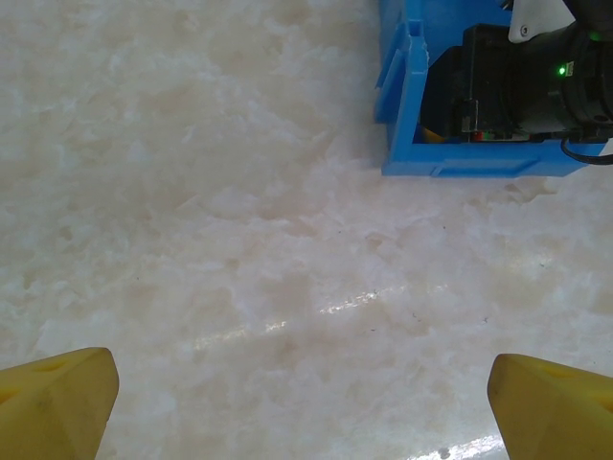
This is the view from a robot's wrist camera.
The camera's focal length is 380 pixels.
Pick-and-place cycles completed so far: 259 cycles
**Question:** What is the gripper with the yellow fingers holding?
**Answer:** Nothing

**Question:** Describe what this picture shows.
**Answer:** A glossy cream marbled surface is seen from above, with yellow gripper fingers at the lower corners and a black device with a small green light over a blue bin at the top right.

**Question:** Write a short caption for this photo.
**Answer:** Two yellow gripper fingers spread open over a pale marbled surface, with part of a blue bin in the upper right.

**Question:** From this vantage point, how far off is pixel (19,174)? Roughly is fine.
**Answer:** 333 millimetres

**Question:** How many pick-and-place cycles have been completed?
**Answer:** 259 cycles

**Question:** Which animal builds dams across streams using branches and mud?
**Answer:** The beaver builds dams from branches and mud.

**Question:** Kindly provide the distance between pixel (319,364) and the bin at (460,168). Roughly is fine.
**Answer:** 192 millimetres

